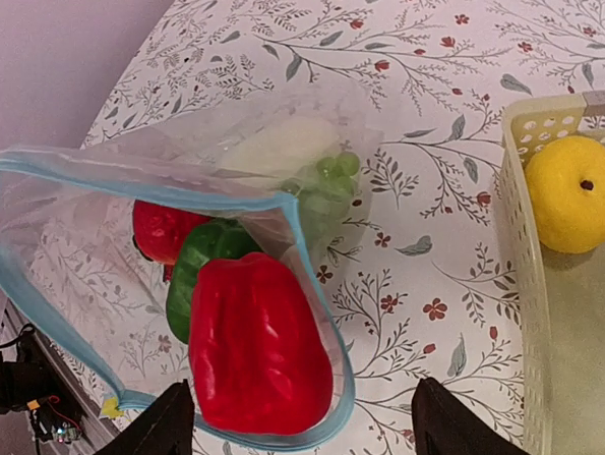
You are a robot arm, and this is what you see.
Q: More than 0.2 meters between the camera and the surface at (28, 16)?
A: Yep.
